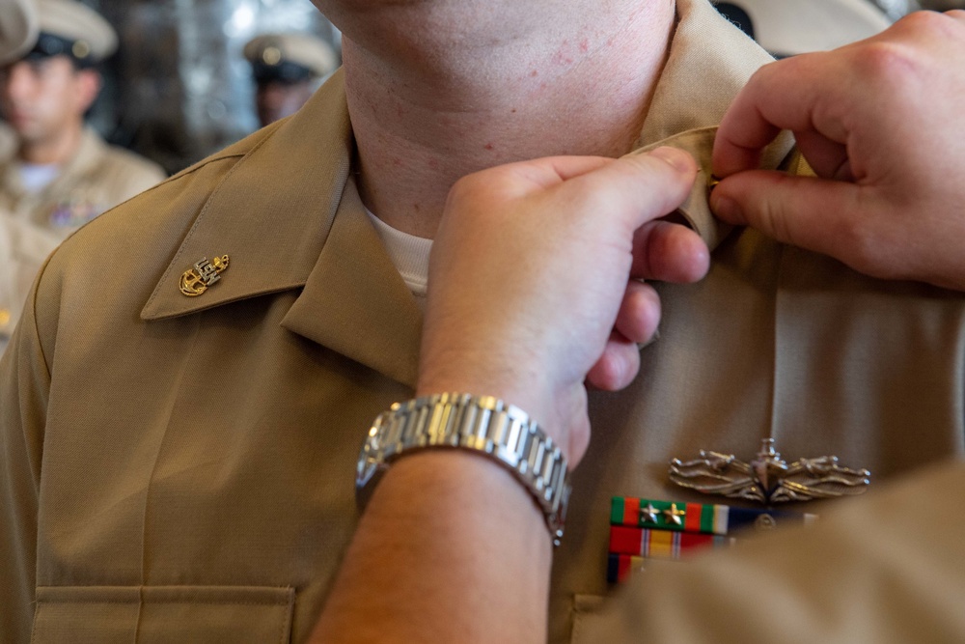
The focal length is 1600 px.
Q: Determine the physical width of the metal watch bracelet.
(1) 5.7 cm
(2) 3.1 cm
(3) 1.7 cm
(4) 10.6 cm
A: (3) 1.7 cm
